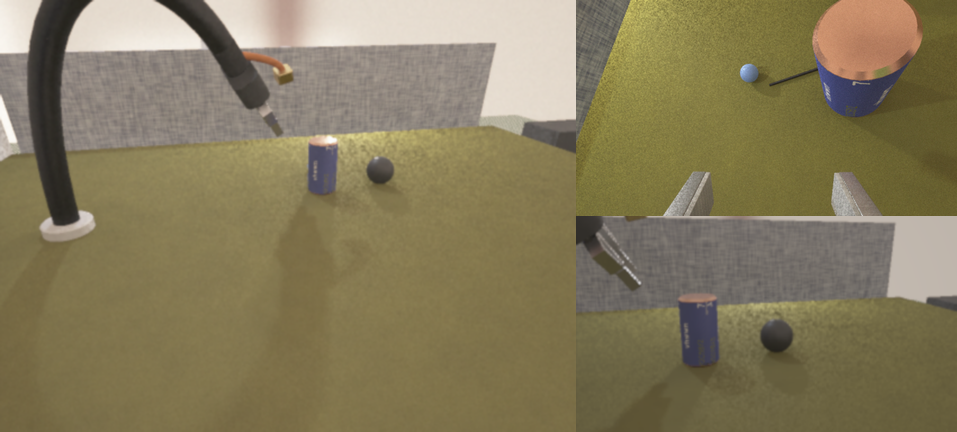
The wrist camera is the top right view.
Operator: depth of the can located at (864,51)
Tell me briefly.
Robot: Somewhere near 12.5 centimetres.
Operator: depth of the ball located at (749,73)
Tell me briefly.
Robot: Somewhere near 26.8 centimetres.
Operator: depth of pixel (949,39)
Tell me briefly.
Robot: Somewhere near 21.9 centimetres.
